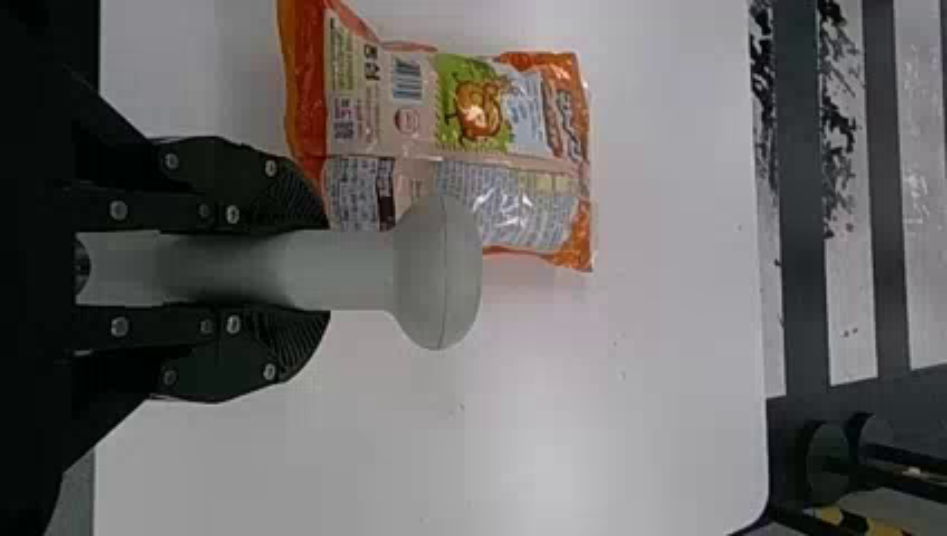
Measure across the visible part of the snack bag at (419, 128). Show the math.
True size ≈ 20.7 cm
Endpoints: (289, 106), (588, 157)
Size in the image = √((588 - 289)² + (157 - 106)²) = 303 px
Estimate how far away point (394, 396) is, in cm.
33.3
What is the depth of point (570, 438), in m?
0.404
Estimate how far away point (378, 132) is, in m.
0.269
